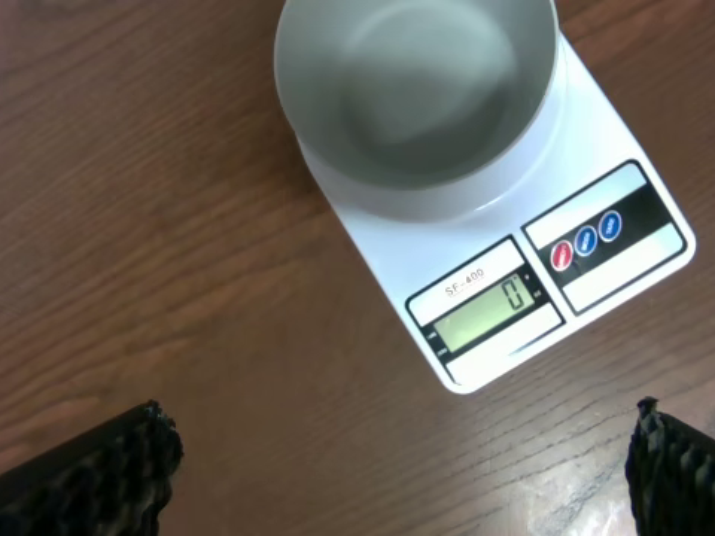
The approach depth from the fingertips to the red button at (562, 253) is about 15.9cm.
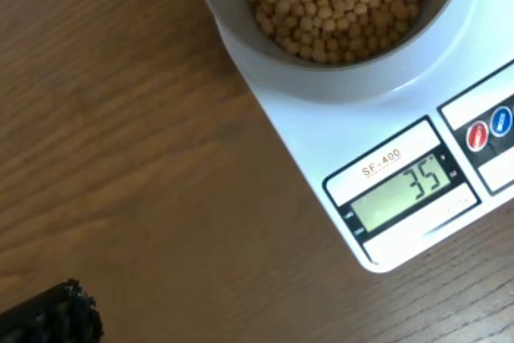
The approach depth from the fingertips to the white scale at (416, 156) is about 15.7cm.
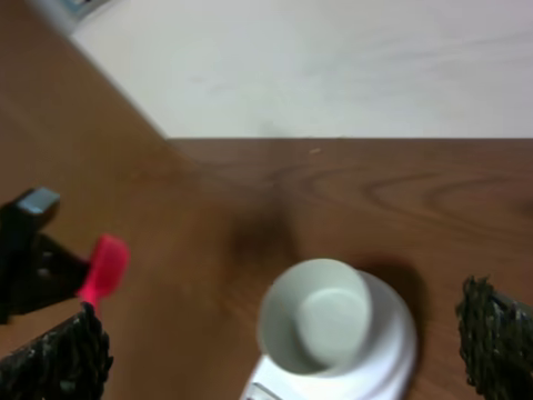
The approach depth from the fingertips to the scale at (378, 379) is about 15.9cm.
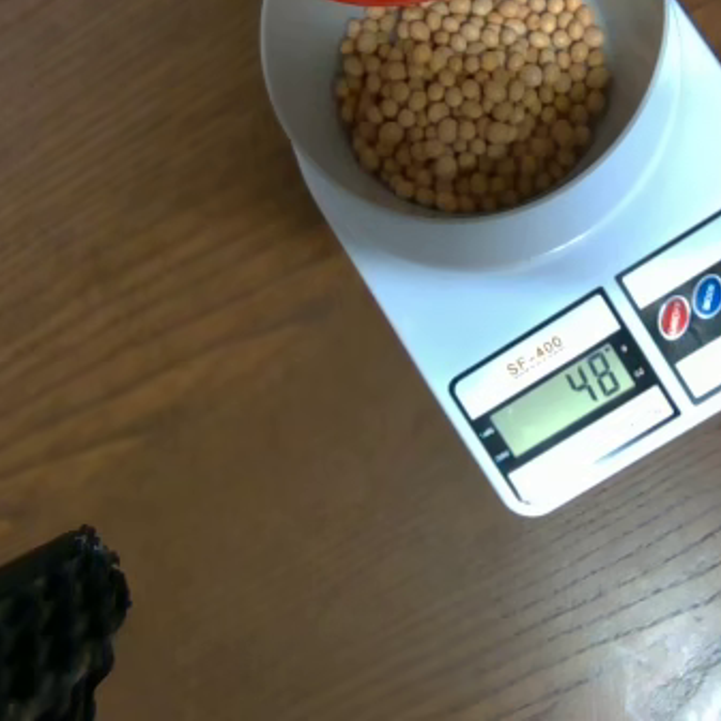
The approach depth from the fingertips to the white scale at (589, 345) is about 15.7cm.
